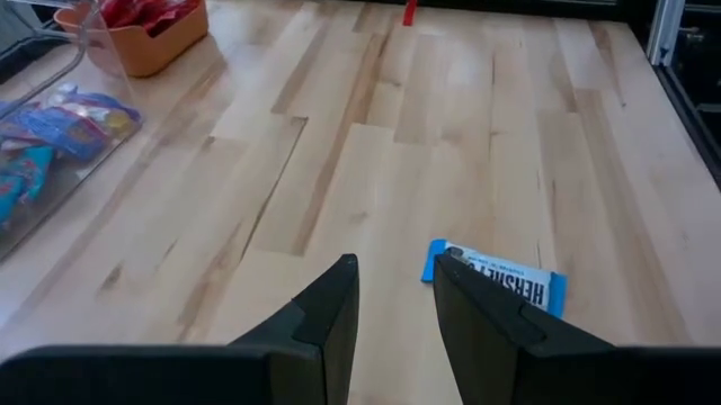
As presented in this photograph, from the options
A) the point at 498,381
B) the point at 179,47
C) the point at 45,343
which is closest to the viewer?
the point at 498,381

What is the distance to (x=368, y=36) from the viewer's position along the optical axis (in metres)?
0.47

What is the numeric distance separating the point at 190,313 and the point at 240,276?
1.51 inches

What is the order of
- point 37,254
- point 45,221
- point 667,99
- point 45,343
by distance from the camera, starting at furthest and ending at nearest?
point 667,99, point 45,221, point 37,254, point 45,343

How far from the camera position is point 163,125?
360 millimetres

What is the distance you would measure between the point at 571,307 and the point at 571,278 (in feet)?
0.07

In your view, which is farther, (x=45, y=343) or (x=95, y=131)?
(x=95, y=131)

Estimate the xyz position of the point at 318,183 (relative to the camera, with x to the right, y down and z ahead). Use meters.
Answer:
(-0.038, -0.018, 0.308)

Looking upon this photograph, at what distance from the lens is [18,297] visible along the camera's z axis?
245mm

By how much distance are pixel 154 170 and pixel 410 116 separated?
243mm

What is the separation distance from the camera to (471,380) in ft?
0.26

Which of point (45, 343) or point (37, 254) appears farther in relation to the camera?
point (37, 254)

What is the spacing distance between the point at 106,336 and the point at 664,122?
1.655 feet

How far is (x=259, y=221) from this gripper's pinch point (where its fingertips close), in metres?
0.20

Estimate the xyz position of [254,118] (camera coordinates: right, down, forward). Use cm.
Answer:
(-11.0, -8.7, 36.5)

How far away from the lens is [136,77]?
0.41 m

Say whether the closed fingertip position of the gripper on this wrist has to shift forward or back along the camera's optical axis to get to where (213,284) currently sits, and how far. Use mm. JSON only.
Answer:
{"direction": "forward", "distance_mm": 140}

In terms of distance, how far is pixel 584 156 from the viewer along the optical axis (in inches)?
12.83

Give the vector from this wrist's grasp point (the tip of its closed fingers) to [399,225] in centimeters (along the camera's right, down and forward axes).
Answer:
(1.7, -0.4, 17.0)

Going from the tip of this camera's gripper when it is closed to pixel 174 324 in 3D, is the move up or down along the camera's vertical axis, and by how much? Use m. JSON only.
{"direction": "down", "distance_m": 0.057}

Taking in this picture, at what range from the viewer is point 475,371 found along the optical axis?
0.07 meters

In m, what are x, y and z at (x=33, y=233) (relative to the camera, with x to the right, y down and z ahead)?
(-0.255, 0.021, 0.278)

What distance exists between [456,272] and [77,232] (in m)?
0.31

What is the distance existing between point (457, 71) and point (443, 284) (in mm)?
378

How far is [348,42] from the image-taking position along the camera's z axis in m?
0.46

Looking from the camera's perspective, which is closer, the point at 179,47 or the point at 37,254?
the point at 37,254

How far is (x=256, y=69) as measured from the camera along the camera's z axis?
42.3 centimetres
